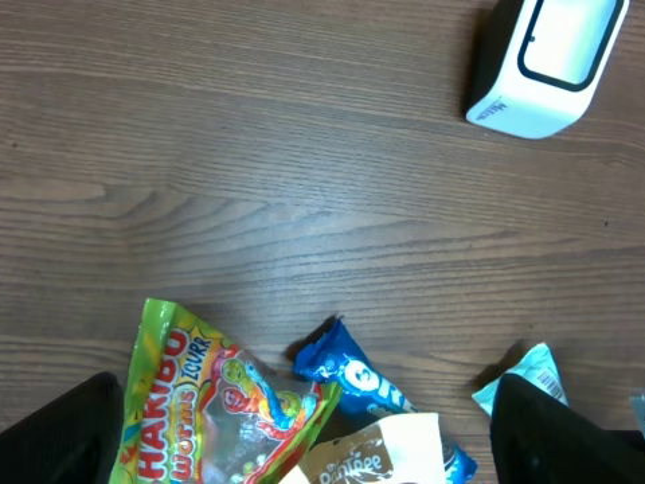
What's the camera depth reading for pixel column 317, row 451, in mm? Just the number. 335
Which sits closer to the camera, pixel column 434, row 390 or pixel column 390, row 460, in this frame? pixel column 390, row 460
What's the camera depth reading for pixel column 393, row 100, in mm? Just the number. 405
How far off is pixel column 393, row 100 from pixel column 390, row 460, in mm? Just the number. 305
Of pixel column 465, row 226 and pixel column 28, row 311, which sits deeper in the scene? pixel column 465, row 226
